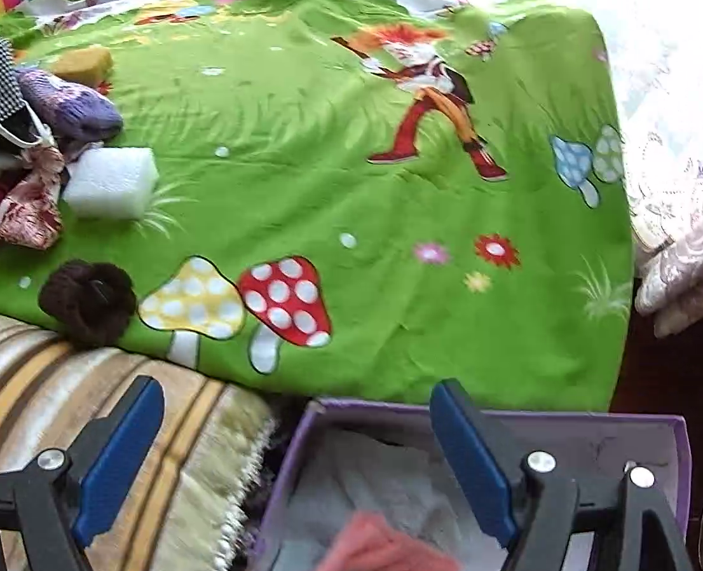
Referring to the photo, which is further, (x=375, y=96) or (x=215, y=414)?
(x=375, y=96)

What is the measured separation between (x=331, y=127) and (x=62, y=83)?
0.237 meters

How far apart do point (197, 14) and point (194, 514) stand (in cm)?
54.6

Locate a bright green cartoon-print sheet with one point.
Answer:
(292, 145)

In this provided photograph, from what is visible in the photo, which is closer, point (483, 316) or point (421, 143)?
point (483, 316)

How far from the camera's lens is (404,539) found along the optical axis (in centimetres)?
21.8

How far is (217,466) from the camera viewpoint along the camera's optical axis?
16.6cm

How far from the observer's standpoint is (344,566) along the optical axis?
18.6 centimetres

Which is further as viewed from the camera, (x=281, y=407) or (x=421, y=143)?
(x=421, y=143)

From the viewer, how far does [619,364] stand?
0.768 feet

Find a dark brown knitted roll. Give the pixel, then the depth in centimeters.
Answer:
(88, 299), 17.2 centimeters

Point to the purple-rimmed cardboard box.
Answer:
(674, 449)

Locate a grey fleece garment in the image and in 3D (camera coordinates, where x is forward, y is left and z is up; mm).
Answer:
[388, 488], at (237, -28, -135)

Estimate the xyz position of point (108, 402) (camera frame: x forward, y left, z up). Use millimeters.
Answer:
(151, 111, -56)

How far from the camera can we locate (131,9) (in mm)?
404

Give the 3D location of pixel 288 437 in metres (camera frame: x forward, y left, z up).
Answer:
(0.214, 0.034, -0.088)

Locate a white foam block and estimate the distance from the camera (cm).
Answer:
(110, 182), 21.6 cm

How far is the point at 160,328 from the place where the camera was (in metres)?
0.201

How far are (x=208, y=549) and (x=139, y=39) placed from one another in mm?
516

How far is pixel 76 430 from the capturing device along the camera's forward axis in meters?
0.132

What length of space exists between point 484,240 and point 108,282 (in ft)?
0.800

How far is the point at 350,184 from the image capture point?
275 mm
